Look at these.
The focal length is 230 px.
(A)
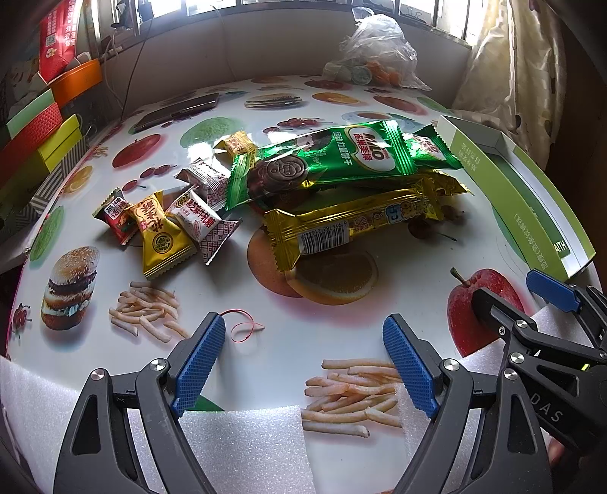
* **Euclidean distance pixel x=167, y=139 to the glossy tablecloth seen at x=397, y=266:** 314 mm
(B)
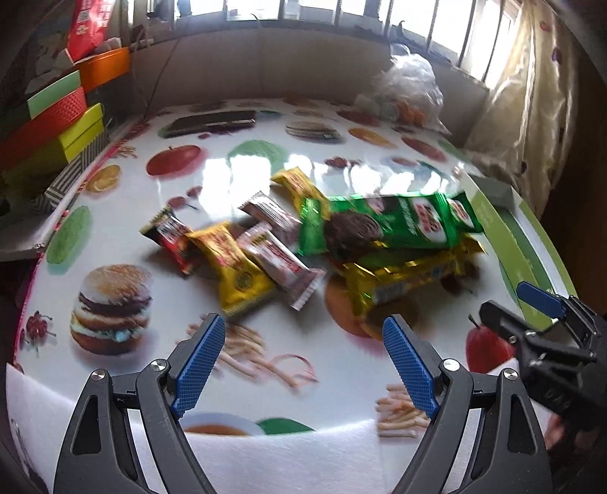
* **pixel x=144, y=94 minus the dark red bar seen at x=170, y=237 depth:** 208 mm
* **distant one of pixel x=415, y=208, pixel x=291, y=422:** pixel x=415, y=208
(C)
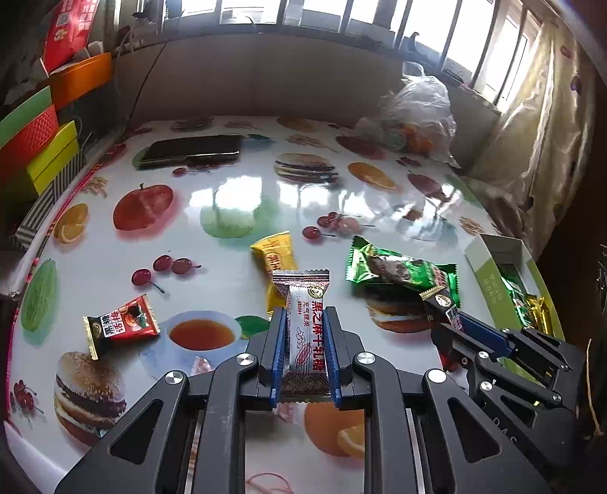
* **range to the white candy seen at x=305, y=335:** 107 mm
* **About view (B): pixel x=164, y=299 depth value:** 152 mm
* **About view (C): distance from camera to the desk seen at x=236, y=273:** 195 mm
